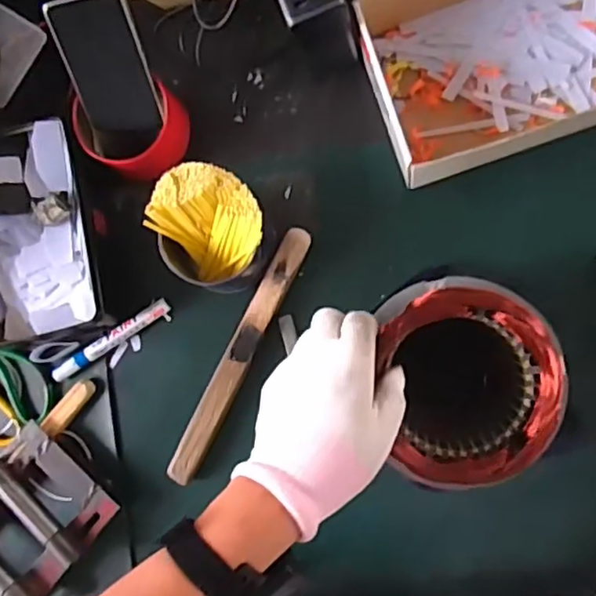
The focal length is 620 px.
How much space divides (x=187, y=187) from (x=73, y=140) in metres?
0.16

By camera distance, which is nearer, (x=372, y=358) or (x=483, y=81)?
(x=372, y=358)

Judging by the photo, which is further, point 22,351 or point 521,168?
point 22,351

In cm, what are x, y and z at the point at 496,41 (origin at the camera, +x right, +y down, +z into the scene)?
(19.4, -25.1, 60.4)

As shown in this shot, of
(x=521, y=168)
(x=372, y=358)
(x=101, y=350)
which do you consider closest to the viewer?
(x=372, y=358)

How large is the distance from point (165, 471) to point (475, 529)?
0.31m

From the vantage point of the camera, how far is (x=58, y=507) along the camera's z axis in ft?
2.18

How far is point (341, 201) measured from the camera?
0.63m

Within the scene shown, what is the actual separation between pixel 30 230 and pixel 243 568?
0.43 m

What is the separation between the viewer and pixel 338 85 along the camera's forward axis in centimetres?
63.4

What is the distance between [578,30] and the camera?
59.8cm

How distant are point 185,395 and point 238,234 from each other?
7.22 inches

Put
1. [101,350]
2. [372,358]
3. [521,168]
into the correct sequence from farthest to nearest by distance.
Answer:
[101,350]
[521,168]
[372,358]

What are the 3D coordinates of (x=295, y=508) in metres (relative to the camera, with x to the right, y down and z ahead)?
(-0.002, 0.130, 0.382)

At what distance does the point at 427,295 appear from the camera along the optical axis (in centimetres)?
45.9

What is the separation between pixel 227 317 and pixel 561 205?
34.4 centimetres

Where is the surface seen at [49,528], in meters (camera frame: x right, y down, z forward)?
(-0.248, 0.229, 0.614)

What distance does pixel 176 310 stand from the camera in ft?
2.15

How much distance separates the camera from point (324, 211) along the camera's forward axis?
0.63 metres

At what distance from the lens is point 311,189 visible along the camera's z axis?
2.106 ft

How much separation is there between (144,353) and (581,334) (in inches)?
17.44

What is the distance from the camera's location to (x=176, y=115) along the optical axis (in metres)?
0.64
